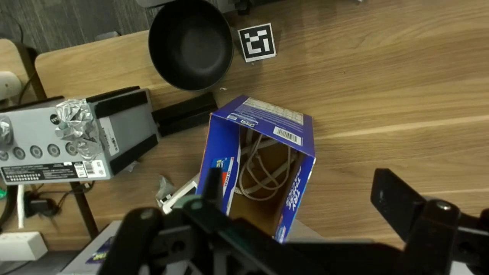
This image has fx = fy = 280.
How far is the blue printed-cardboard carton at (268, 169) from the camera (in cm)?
43.2
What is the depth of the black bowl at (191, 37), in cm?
55.7
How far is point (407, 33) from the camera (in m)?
0.531
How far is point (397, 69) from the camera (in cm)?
55.4
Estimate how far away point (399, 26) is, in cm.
53.0
